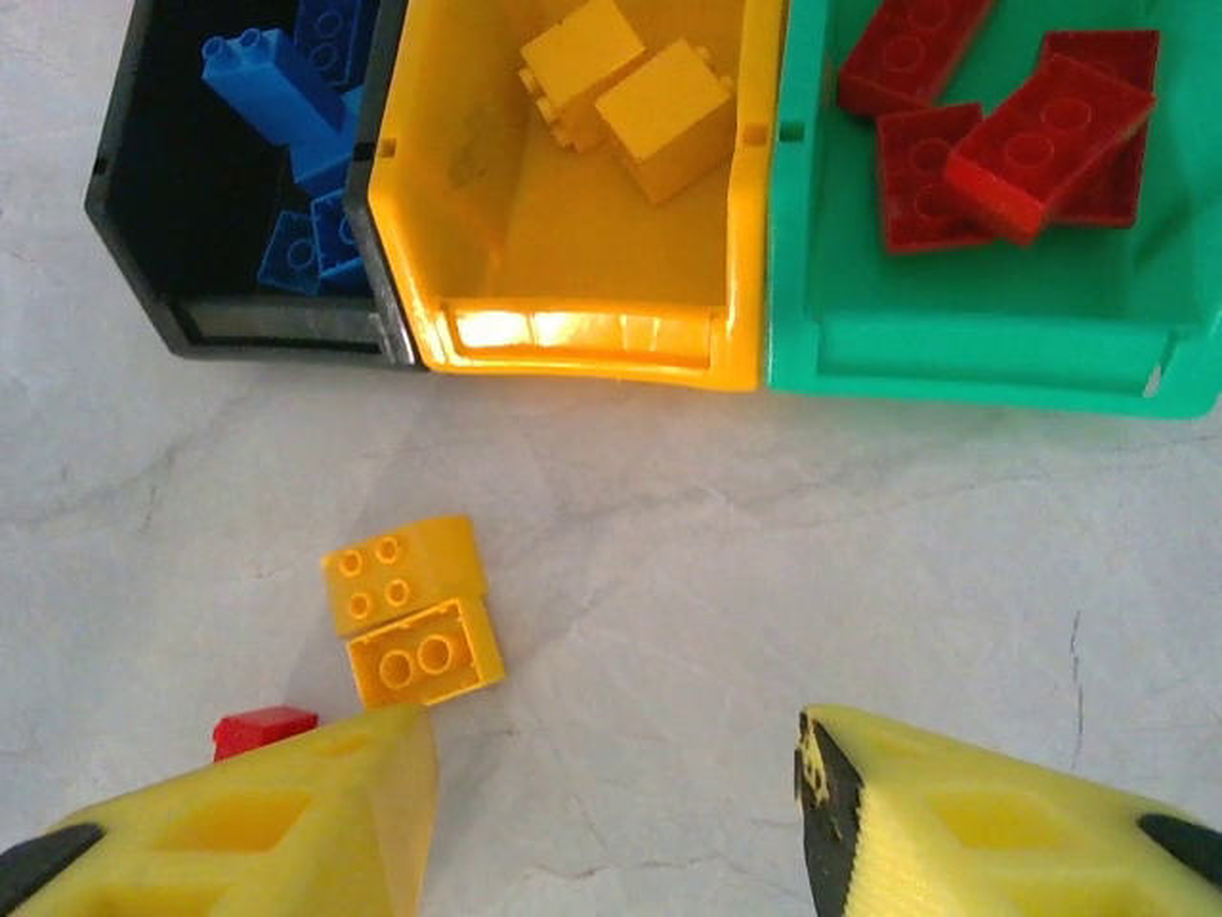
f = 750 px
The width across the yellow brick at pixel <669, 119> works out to 4.5 centimetres.
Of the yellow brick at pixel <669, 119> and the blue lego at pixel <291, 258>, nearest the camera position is the yellow brick.
